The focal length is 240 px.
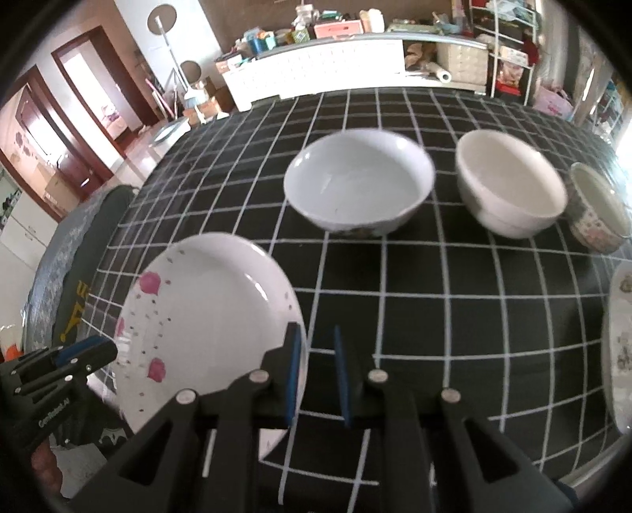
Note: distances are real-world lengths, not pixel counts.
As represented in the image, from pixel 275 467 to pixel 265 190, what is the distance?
0.277 meters

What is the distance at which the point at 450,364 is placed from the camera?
14.2 cm

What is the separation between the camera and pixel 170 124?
1.340 meters

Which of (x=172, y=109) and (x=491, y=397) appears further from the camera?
(x=172, y=109)

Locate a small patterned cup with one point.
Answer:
(597,208)

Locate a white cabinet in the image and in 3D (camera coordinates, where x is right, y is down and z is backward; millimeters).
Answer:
(327, 63), at (64, -1266, -1098)

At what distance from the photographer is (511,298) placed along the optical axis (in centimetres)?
14.9

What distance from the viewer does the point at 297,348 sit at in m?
0.099

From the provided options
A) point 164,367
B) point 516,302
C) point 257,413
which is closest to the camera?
point 257,413

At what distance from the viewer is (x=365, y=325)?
0.564ft

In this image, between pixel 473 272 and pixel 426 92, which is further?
pixel 426 92

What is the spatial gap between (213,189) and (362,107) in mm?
267

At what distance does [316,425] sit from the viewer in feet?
0.469

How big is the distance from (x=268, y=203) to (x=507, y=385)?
285 mm

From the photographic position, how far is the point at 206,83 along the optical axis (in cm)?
131.3

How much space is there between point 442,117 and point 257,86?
5.044 feet

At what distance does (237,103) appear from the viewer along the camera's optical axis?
1.395 metres

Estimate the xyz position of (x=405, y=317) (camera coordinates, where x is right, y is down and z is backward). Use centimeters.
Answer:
(6.5, 3.7, -16.8)

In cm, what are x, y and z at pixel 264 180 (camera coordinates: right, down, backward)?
(-6.5, -10.7, -28.0)
